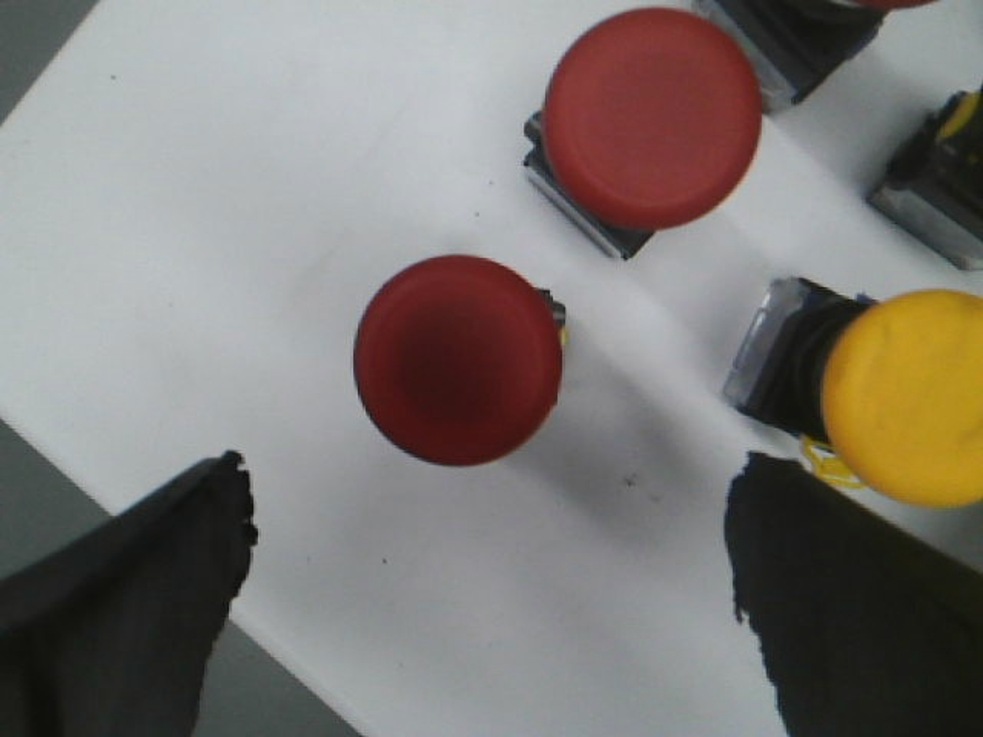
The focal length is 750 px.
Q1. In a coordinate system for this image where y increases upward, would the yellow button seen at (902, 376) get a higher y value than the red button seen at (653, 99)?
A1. No

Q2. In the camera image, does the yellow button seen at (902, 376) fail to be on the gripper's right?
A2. No

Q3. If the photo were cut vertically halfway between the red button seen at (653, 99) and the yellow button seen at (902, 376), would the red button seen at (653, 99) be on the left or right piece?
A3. Left

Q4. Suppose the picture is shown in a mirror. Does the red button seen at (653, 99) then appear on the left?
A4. Yes

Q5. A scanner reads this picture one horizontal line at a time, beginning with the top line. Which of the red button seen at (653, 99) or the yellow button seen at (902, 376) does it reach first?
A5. The red button

